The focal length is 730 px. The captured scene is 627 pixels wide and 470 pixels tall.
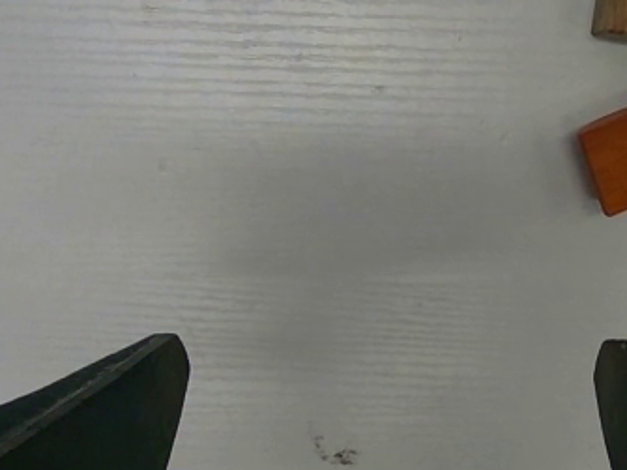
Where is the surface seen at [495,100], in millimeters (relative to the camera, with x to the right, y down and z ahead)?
(61, -45, 243)

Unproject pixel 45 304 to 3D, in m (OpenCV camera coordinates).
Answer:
(-0.088, 0.023, 0.256)

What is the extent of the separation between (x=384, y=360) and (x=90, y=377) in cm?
14.9

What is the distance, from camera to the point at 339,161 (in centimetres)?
24.7

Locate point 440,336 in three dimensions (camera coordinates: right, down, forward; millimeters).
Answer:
(45, 36, 255)

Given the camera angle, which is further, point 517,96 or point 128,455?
point 517,96

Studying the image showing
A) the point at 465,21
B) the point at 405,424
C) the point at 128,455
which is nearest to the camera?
the point at 128,455

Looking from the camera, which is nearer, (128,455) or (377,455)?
(128,455)

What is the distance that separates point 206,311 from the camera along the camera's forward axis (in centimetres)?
25.5

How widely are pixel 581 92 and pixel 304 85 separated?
0.09m

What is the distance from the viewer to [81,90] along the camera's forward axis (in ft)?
0.80

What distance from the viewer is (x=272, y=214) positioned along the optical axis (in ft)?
0.82

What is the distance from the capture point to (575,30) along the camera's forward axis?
0.24m

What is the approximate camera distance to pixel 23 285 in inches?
10.03

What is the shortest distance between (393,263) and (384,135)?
0.142ft

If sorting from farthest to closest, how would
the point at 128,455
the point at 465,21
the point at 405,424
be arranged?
the point at 405,424
the point at 465,21
the point at 128,455

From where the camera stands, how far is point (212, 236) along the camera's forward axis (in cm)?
25.1

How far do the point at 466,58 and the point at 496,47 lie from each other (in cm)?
1.1

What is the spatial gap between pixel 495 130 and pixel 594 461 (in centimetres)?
13.0

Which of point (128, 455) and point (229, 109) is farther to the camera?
point (229, 109)

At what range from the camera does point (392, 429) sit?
261mm

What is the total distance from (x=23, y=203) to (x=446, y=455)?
168mm

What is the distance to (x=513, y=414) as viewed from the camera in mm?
259
